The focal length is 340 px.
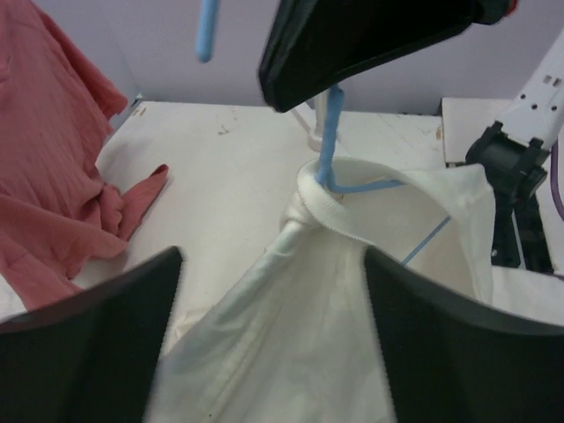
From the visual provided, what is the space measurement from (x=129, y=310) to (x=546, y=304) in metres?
0.51

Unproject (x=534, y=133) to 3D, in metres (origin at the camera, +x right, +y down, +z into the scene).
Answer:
(0.285, -0.093, 0.391)

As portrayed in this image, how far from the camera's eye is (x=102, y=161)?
2.349ft

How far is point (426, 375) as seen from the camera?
94 millimetres

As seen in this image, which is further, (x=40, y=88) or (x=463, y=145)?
(x=463, y=145)

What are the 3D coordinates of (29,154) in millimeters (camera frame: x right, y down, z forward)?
(-257, -59, 338)

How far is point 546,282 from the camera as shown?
1.464 feet

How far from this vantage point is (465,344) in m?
0.08

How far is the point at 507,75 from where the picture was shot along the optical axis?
2.133 feet

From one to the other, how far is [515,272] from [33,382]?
53.3 centimetres

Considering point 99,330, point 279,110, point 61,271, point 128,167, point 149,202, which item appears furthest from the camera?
point 128,167

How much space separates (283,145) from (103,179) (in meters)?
0.36

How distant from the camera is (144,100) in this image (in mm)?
900

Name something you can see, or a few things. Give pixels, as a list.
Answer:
- cream-white t-shirt (352, 300)

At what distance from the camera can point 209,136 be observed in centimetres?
73.3

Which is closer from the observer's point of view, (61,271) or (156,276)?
(156,276)

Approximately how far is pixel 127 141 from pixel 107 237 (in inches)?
15.25

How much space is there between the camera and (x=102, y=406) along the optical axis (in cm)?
8.8
